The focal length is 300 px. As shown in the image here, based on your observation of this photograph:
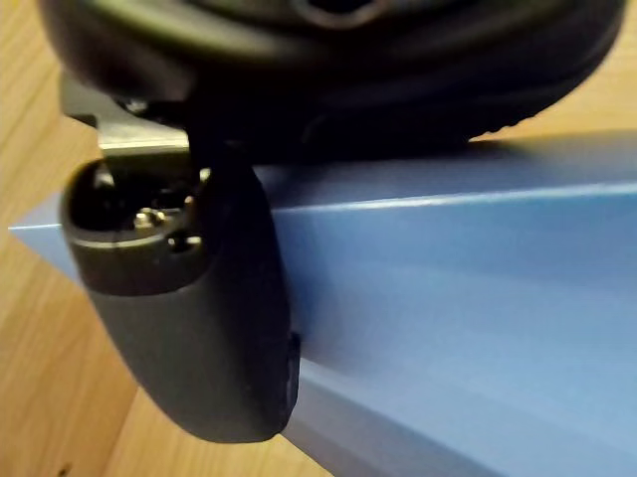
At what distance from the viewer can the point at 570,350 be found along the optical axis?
6.8 centimetres

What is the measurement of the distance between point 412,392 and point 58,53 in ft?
0.377

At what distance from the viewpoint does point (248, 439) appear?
7.7 centimetres

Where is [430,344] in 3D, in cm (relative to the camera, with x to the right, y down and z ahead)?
(2.9, 2.7, 8.1)

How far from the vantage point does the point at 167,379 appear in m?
0.065

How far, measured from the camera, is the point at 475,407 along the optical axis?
9.1 centimetres

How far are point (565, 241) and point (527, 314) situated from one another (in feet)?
0.065

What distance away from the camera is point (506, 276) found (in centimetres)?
6.2

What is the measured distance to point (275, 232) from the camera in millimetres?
71

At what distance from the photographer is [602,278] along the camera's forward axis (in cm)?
5.6

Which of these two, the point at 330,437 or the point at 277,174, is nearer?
the point at 277,174

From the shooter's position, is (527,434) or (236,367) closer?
(236,367)

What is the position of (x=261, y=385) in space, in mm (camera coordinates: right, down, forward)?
(-15, 33, 70)

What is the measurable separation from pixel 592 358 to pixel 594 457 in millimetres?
45

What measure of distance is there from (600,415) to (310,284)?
0.083 m

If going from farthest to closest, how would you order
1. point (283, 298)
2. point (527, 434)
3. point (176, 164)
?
point (527, 434), point (283, 298), point (176, 164)

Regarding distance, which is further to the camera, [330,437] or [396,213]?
[330,437]

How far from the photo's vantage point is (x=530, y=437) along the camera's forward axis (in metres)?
0.093

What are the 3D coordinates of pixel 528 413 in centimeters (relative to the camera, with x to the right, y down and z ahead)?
(5.8, 4.9, 8.6)

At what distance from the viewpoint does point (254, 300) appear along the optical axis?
6.2 cm

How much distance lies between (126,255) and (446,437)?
0.362ft

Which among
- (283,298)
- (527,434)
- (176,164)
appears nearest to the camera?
(176,164)
